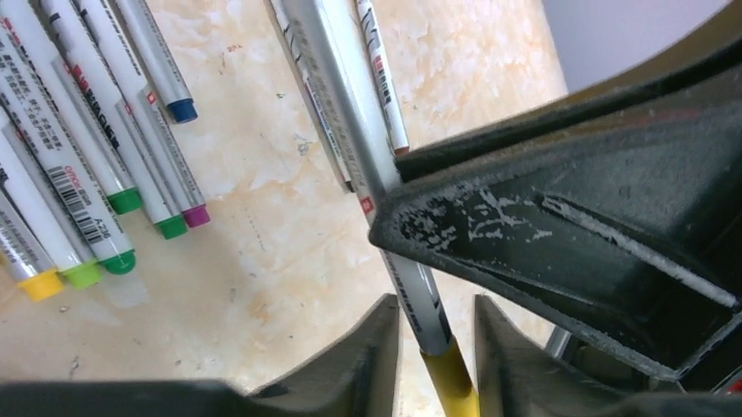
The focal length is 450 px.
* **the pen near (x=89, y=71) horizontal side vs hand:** Left
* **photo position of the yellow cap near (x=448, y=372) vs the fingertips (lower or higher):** Lower
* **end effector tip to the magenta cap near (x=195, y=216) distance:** 4 inches
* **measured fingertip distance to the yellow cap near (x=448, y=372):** 1 inch
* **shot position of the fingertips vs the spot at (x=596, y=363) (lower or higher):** Higher
